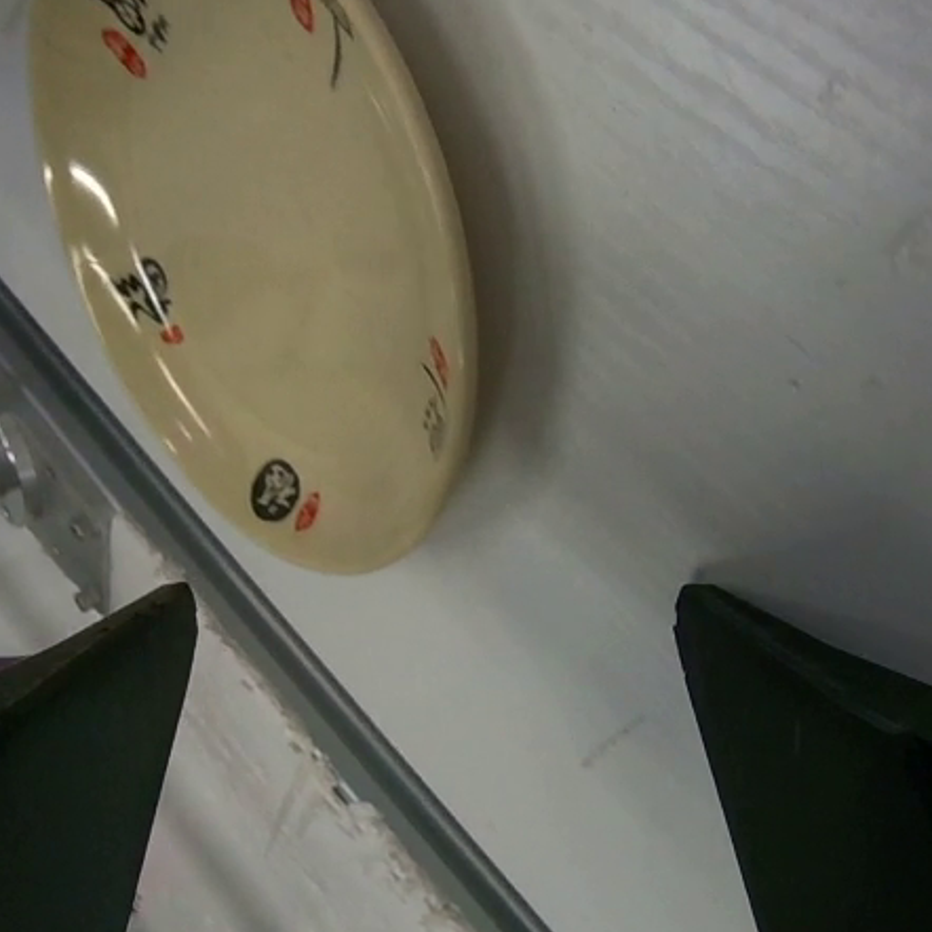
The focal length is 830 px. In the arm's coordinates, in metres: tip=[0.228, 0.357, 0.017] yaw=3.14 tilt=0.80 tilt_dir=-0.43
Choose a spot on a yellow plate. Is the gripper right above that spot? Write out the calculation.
Yellow plate: pixel (249, 186)
Spot straight below the gripper: (548, 528)
Error right in the image ≈ -0.080 m
Error up in the image ≈ 0.058 m
Image right, in the arm's axes = (cos(yaw), sin(yaw)) = (cos(3.14), sin(3.14)) = (-1.000, 0.002)
Image up, in the arm's axes = (-sin(yaw), cos(yaw)) = (-0.002, -1.000)
Move = error right · image right + error up · image up = -0.080 · (-1.000, 0.002) + 0.058 · (-0.002, -1.000) = (0.080, -0.058) m
Target = tip + move = (0.228, 0.357) + (0.080, -0.058) = (0.308, 0.299) m
Length of the move = √(0.080² + (-0.058)²) = 0.099 m
Lined up (within 0.02 m)? 0.099 ≥ 0.02, so no
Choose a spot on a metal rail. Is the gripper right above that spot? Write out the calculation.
Metal rail: pixel (365, 760)
Spot straight below the gripper: (548, 528)
Error right in the image ≈ -0.068 m
Error up in the image ≈ -0.126 m
Image right, in the arm's axes = (cos(yaw), sin(yaw)) = (cos(3.14), sin(3.14)) = (-1.000, 0.002)
Image up, in the arm's axes = (-sin(yaw), cos(yaw)) = (-0.002, -1.000)
Move = error right · image right + error up · image up = -0.068 · (-1.000, 0.002) + (-0.126) · (-0.002, -1.000) = (0.068, 0.126) m
Target = tip + move = (0.228, 0.357) + (0.068, 0.126) = (0.296, 0.483) m
Length of the move = √(0.068² + 0.126²) = 0.143 m
Lined up (within 0.02 m)? 0.143 ≥ 0.02, so no
